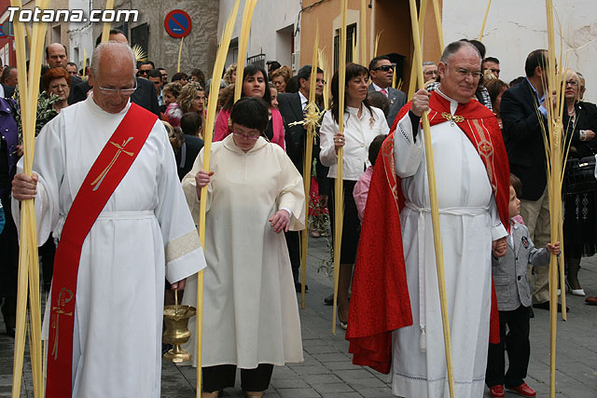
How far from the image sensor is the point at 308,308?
7508 millimetres

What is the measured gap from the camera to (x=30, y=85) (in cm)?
346

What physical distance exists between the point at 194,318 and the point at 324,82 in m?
4.62

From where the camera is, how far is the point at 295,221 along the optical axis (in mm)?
5121

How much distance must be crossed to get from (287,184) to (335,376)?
133cm

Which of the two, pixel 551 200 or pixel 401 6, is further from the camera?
pixel 401 6

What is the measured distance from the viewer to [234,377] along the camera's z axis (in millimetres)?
5211

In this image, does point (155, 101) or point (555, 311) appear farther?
point (155, 101)

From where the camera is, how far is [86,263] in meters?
3.96

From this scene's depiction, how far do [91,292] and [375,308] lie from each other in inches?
62.7

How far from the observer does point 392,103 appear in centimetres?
862

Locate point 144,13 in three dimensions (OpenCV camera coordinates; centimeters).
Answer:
(-443, -532, 2478)

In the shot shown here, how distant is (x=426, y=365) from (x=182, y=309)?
52.5 inches

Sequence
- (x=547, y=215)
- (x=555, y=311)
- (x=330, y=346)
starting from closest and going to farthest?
(x=555, y=311) < (x=330, y=346) < (x=547, y=215)

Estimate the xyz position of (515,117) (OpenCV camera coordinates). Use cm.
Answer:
(183, -69, 731)

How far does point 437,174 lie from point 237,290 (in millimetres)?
1357

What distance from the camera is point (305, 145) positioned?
7773 mm

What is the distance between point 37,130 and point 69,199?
8.46 feet

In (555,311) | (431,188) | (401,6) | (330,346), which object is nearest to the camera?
(431,188)

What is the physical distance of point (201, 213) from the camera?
4.39 metres

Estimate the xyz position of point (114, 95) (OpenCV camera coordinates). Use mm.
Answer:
(-837, -470, 3928)

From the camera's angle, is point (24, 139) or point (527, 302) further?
point (527, 302)

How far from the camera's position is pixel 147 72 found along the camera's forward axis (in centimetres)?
1248
